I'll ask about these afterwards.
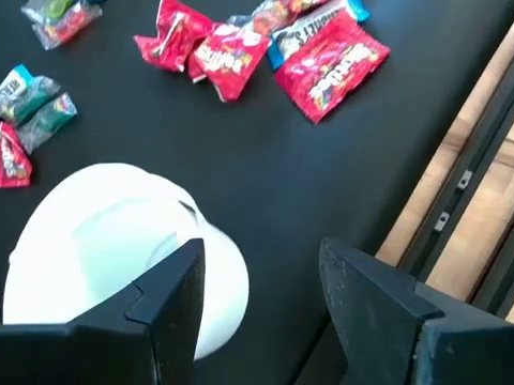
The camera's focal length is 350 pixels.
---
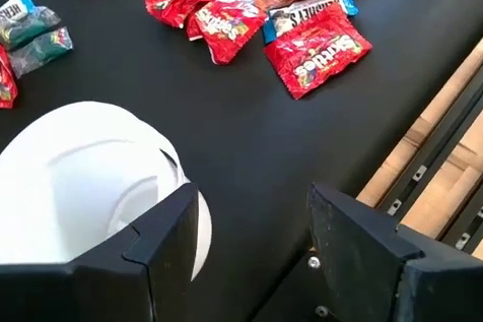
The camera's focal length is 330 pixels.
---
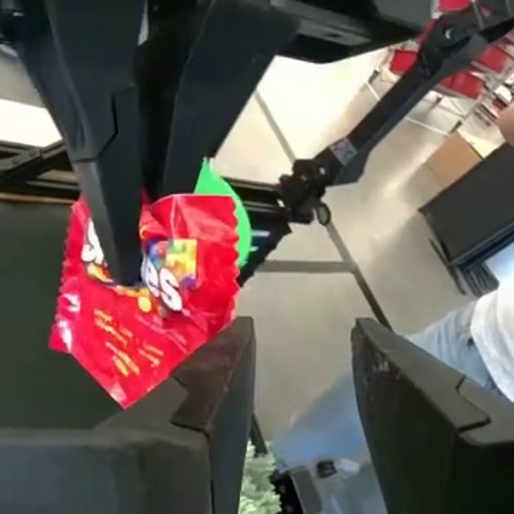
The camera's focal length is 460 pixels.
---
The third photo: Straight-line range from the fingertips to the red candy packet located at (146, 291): 47 millimetres.
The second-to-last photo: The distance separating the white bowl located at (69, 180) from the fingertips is 208 millimetres.
